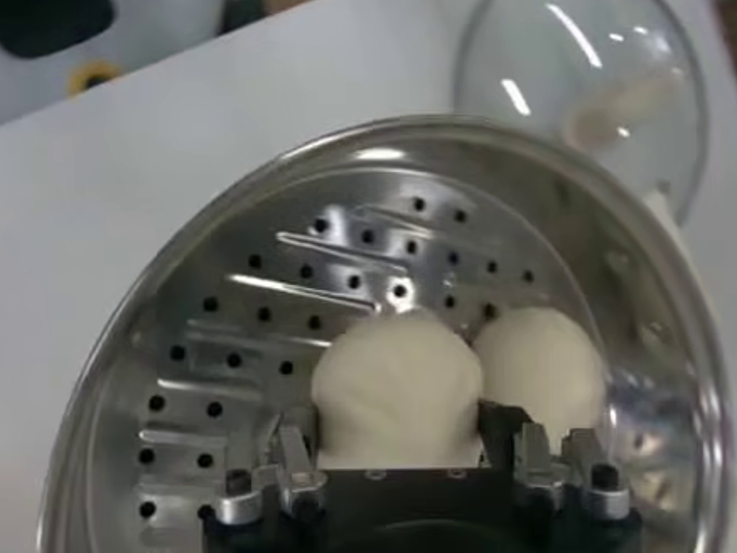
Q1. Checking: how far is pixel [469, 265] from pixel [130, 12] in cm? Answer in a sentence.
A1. The estimated distance from pixel [130, 12] to pixel [469, 265] is 78.0cm.

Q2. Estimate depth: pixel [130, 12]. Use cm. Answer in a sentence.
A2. The image puts pixel [130, 12] at a depth of 83.9cm.

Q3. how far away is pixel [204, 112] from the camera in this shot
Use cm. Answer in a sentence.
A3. The camera sees pixel [204, 112] at a depth of 40.1cm.

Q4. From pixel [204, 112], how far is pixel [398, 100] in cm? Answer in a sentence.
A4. The distance separating pixel [204, 112] and pixel [398, 100] is roughly 15.4cm.

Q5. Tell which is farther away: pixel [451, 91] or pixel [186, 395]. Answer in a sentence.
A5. Looking at pixel [451, 91] and pixel [186, 395], the one further back is pixel [451, 91].

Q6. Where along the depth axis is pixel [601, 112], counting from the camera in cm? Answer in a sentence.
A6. The image puts pixel [601, 112] at a depth of 45.7cm.

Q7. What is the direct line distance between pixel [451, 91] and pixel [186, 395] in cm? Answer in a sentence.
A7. The segment joining pixel [451, 91] and pixel [186, 395] has a length of 34.3cm.

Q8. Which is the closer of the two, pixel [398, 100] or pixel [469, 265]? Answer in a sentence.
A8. Of pixel [398, 100] and pixel [469, 265], the shallower in depth is pixel [469, 265].

